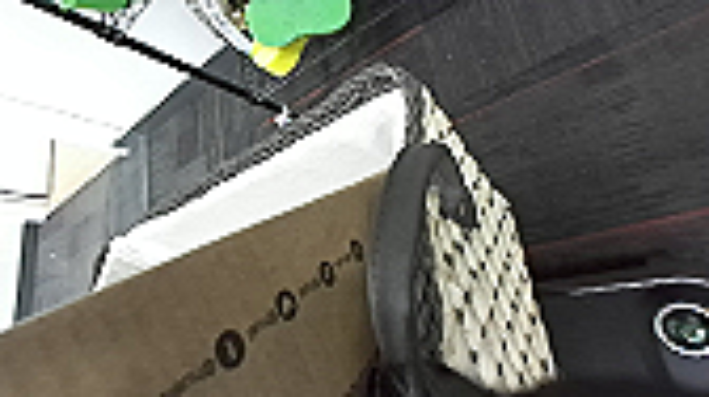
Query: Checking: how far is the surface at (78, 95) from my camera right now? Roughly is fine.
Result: 5 ft
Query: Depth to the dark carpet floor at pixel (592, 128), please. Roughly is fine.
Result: 2 ft
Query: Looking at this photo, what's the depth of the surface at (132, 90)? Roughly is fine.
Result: 5 ft
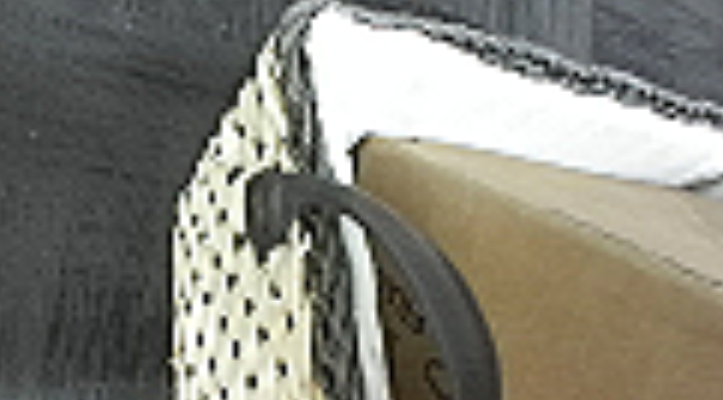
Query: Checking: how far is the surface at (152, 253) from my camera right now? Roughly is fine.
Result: 2 ft
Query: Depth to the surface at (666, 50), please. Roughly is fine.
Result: 4 ft
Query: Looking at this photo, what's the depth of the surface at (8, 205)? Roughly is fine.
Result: 2 ft
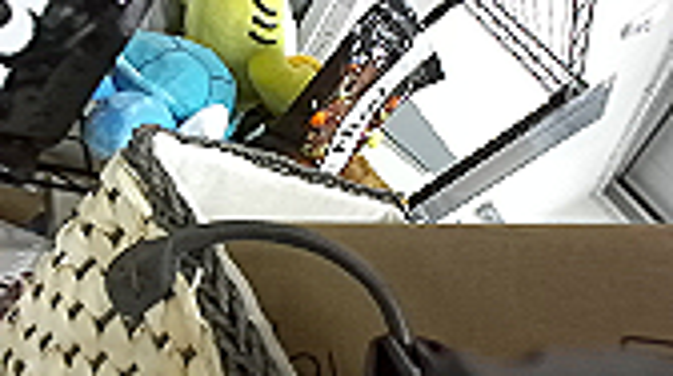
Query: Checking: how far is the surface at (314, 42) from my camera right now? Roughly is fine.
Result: 2 ft
